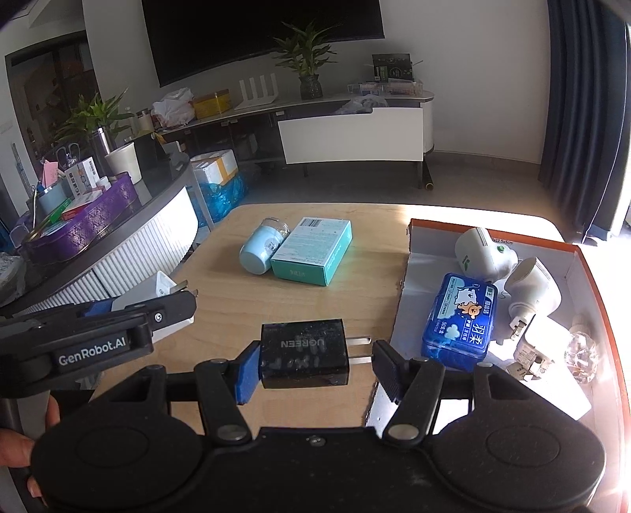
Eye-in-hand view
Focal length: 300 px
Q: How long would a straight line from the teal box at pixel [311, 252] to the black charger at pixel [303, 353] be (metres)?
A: ~0.22 metres
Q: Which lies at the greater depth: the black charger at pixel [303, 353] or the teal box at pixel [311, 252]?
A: The teal box
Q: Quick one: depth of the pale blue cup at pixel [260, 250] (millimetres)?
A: ~340 millimetres
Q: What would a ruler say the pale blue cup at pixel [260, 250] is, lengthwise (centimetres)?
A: ~8 centimetres
